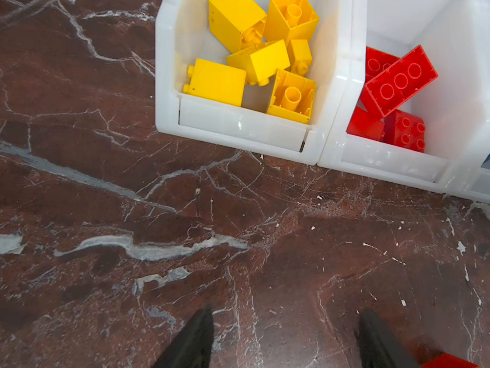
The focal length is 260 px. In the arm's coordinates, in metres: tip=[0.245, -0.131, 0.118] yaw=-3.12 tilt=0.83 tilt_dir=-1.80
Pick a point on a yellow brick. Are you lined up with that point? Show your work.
Yellow brick: pixel (293, 93)
Going straight down, the gripper lands at: (244, 295)
Gap right in the picture ≈ 0.025 m
Gap up in the picture ≈ 0.137 m
Picture right, in the arm's axes = (cos(yaw), sin(yaw)) = (cos(-3.12), sin(-3.12)) = (-1.000, -0.022)
Picture up, in the arm's axes = (-sin(yaw), cos(yaw)) = (0.022, -1.000)
Move = gap right * picture right + gap up * picture up = 0.025 * (-1.000, -0.022) + 0.137 * (0.022, -1.000) = (-0.022, -0.138) m
Target = tip + move = (0.245, -0.131) + (-0.022, -0.138) = (0.223, -0.269) m
Length of the move = sqrt((-0.022)^2 + (-0.138)^2) = 0.140 m
Lined up (within 0.02 m)? 0.140 >= 0.02, so no
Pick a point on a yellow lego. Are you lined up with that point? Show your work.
Yellow lego: pixel (235, 13)
Going straight down, the gripper lands at: (244, 295)
Gap right in the picture ≈ -0.023 m
Gap up in the picture ≈ 0.205 m
Picture right, in the arm's axes = (cos(yaw), sin(yaw)) = (cos(-3.12), sin(-3.12)) = (-1.000, -0.022)
Picture up, in the arm's axes = (-sin(yaw), cos(yaw)) = (0.022, -1.000)
Move = gap right * picture right + gap up * picture up = -0.023 * (-1.000, -0.022) + 0.205 * (0.022, -1.000) = (0.028, -0.204) m
Target = tip + move = (0.245, -0.131) + (0.028, -0.204) = (0.273, -0.335) m
Length of the move = sqrt(0.028^2 + (-0.204)^2) = 0.206 m
Lined up (within 0.02 m)? 0.206 >= 0.02, so no
